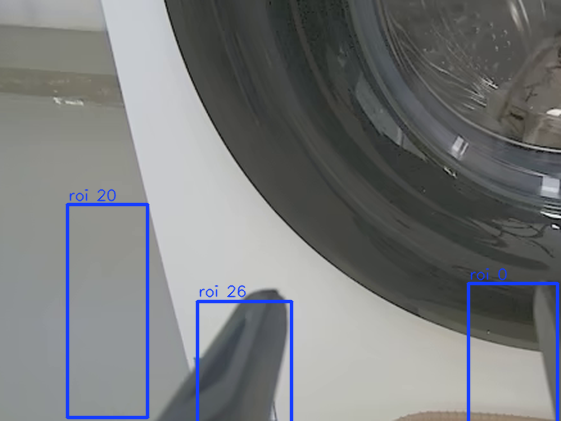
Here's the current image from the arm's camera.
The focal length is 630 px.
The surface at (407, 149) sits 36.9 centimeters from the camera.
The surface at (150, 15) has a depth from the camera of 37.2 centimeters.
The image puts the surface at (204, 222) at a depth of 44.5 centimeters.
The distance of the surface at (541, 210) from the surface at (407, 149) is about 8.9 centimeters.
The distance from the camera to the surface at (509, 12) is 32.7 centimeters.
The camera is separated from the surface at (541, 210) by 35.6 centimeters.
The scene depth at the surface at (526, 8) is 32.2 centimeters.
